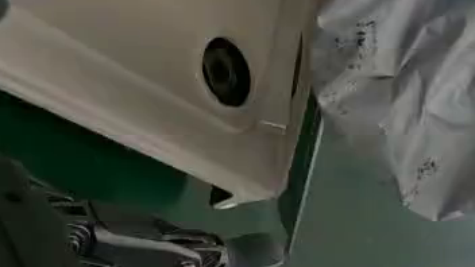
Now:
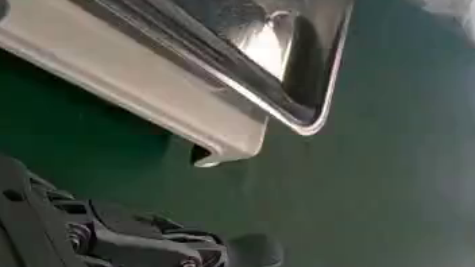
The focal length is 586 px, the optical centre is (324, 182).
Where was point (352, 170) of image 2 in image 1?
[366, 202]
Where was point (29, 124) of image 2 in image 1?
[47, 171]
